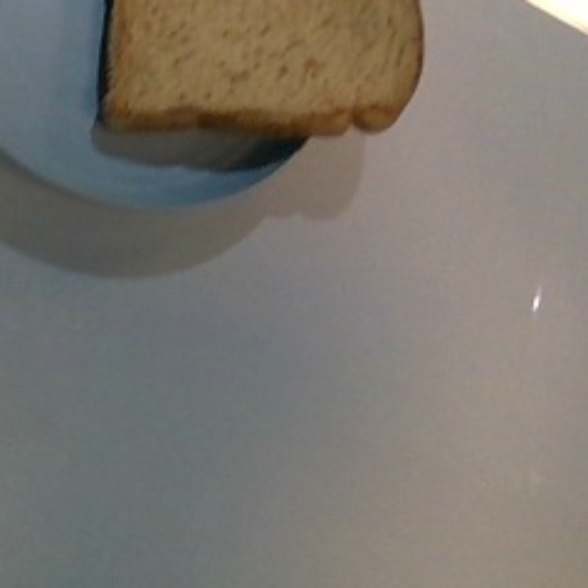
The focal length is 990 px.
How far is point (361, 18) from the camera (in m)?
0.429
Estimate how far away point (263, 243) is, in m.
0.431
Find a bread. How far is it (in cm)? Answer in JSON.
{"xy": [263, 18], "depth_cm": 41.8}
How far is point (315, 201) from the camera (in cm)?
44.9
